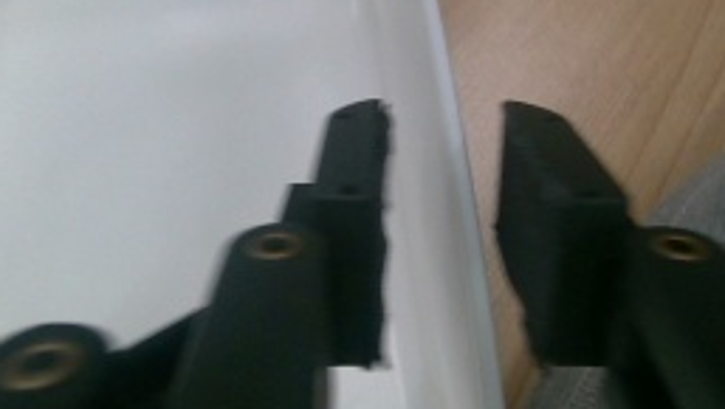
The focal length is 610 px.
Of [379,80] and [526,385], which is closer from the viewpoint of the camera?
[526,385]

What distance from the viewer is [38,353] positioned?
6.7 cm

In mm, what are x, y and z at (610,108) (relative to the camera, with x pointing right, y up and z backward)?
(86, 33, -206)

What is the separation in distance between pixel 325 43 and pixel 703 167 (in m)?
0.138

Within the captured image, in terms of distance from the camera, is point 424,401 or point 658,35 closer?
point 424,401

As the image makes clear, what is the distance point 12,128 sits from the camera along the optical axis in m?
0.231

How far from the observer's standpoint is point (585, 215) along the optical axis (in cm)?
7.8

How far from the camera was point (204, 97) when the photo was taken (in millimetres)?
225

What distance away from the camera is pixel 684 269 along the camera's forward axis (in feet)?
0.230

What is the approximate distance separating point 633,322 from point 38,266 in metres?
0.199

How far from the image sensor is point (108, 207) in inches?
8.49

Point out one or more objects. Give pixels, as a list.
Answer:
- bin wall (427, 38)

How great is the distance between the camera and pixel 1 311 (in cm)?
20.9

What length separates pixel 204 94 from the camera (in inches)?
8.88

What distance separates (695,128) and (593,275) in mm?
148

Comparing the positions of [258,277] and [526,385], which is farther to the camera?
[526,385]

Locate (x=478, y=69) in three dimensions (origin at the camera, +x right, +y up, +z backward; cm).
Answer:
(4.2, 5.0, -21.9)
